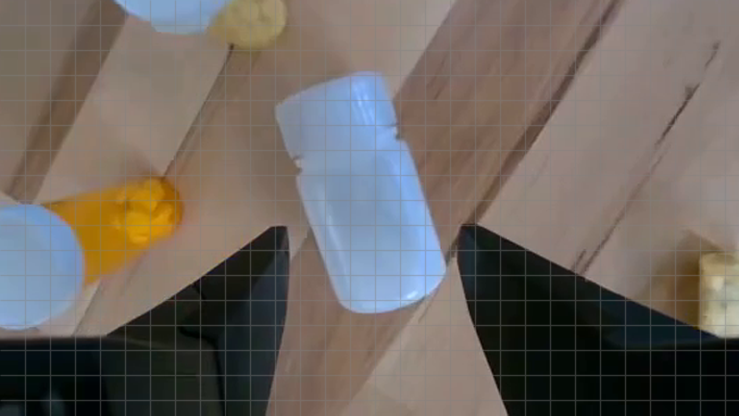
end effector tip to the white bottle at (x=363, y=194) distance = 0.6 inches
